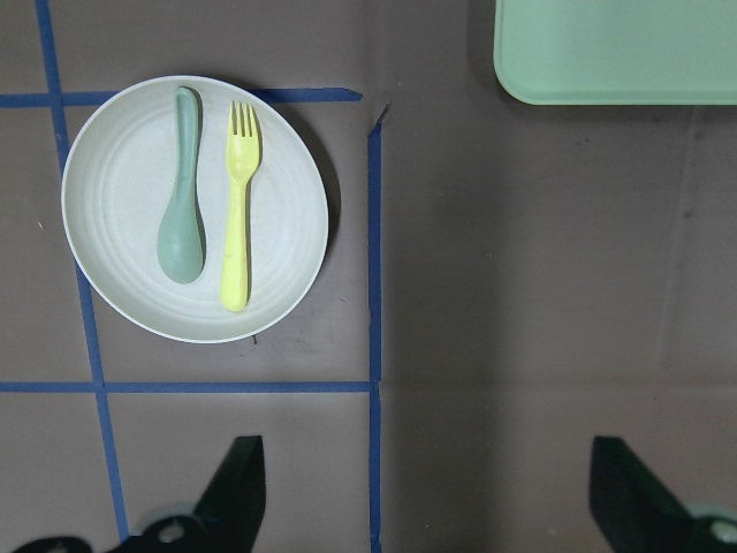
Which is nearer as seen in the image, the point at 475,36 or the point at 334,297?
the point at 475,36

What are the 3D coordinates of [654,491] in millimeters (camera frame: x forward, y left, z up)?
(110, -57, -44)

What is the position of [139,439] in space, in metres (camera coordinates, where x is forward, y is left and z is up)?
(0.487, 0.216, -0.148)

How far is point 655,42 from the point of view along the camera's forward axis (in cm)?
39.1

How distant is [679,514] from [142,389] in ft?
1.507

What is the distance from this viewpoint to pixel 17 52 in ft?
1.312

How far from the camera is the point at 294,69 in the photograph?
40.2 centimetres

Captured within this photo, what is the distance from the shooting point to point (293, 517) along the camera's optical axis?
0.507m

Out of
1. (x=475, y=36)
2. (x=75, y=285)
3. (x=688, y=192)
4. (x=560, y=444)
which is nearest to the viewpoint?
(x=475, y=36)

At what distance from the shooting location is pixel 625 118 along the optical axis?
40.7 cm

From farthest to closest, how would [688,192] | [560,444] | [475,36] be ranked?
[560,444] > [688,192] > [475,36]

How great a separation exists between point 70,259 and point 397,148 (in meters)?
0.285

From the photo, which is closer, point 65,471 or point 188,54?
point 188,54

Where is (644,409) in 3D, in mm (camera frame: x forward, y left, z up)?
(473, -234, -118)

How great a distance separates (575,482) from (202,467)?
34.3cm

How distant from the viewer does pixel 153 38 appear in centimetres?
39.7

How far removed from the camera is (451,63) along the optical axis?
1.306ft

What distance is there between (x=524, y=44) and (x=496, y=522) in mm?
417

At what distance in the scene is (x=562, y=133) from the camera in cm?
41.1

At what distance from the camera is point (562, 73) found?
39.7cm

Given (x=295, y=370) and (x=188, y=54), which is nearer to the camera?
(x=188, y=54)

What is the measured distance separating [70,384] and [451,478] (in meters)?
0.351

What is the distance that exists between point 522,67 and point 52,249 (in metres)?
0.400
